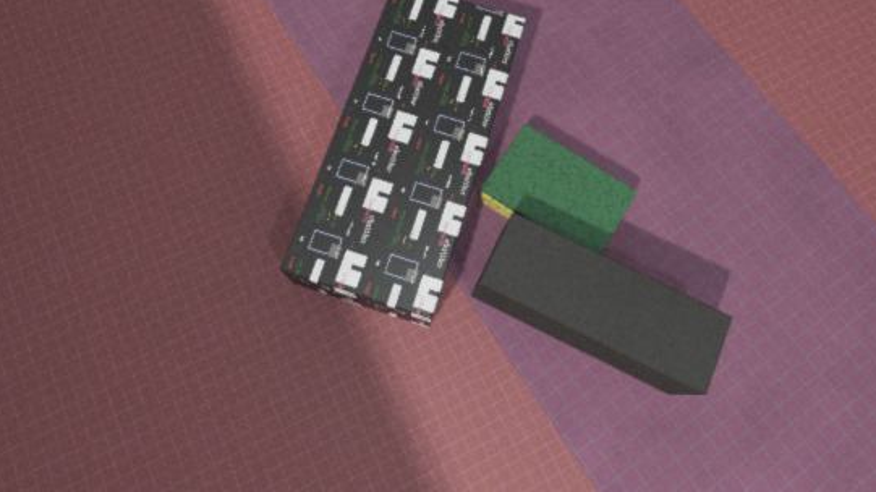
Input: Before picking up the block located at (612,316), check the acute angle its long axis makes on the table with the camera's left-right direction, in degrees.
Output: 26 deg
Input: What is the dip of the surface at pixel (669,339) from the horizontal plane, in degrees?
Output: 0 deg
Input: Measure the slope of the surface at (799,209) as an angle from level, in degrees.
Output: 0 deg
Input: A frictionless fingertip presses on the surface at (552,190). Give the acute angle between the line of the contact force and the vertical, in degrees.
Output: 0 deg
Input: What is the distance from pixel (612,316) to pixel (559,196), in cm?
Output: 9.3 centimetres
